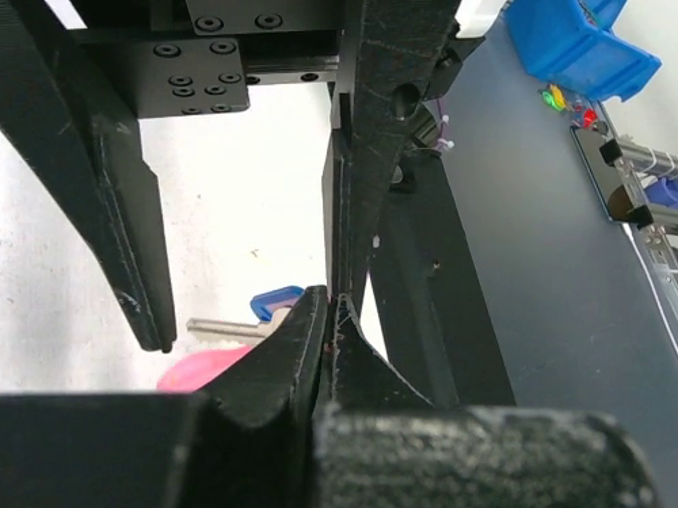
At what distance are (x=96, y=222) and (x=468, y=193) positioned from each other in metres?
0.493

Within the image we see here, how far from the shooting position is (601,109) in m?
0.873

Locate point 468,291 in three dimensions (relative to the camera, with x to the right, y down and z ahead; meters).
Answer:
(0.126, 0.037, 0.519)

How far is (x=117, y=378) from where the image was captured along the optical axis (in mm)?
325

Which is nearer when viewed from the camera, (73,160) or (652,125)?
(73,160)

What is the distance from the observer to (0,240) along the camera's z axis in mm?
323

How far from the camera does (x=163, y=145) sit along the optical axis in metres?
0.413

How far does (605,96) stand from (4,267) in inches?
35.17

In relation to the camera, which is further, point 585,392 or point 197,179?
point 585,392

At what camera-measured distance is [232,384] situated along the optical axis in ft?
0.270

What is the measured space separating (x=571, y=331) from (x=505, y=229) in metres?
0.131

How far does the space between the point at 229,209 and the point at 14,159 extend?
0.487ft

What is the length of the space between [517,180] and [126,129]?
57.6 centimetres

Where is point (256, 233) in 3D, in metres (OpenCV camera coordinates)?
(-0.065, -0.016, 0.422)

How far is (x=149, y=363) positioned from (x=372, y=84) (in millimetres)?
280

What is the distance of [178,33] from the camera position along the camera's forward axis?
0.132 m

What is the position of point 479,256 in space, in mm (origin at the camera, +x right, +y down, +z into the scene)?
(145, 3, 551)

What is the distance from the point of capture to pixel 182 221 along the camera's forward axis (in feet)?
1.289

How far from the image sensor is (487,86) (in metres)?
0.719

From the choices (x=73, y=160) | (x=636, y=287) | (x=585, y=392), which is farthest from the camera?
(x=636, y=287)

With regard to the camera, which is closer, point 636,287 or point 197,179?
point 197,179

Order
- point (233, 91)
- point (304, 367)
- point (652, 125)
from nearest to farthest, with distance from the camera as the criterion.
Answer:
point (304, 367), point (233, 91), point (652, 125)

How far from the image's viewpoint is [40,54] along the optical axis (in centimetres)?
10.6
